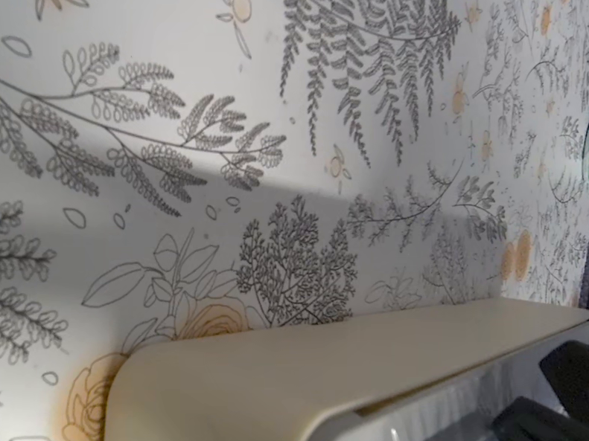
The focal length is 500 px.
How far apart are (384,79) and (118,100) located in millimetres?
141

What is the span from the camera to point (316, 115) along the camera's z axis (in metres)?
0.193

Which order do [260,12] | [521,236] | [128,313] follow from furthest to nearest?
1. [521,236]
2. [260,12]
3. [128,313]

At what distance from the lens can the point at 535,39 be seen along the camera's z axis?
410 mm

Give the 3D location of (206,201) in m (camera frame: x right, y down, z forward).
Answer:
(-0.027, -0.005, 0.148)

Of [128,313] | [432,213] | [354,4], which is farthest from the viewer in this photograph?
[432,213]

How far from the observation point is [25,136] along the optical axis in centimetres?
9.9

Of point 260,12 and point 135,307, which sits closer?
point 135,307

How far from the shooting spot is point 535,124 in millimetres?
436

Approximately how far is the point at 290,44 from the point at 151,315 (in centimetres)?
9.7

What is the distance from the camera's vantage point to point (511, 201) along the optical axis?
409 mm

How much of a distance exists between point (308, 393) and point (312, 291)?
93mm

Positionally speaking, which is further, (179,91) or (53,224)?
(179,91)

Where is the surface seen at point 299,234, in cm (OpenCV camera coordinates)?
(0.0, 0.5, 19.0)

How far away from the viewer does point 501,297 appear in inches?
16.35

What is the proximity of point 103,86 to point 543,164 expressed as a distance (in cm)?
42.6

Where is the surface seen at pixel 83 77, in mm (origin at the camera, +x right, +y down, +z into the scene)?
(-49, -31, 110)

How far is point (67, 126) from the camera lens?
0.353 feet

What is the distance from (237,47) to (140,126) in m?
0.044

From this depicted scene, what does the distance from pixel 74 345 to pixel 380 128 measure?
0.163m

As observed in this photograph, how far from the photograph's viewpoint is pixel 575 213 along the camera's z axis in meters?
0.602

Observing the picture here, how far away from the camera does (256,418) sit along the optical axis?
0.319ft
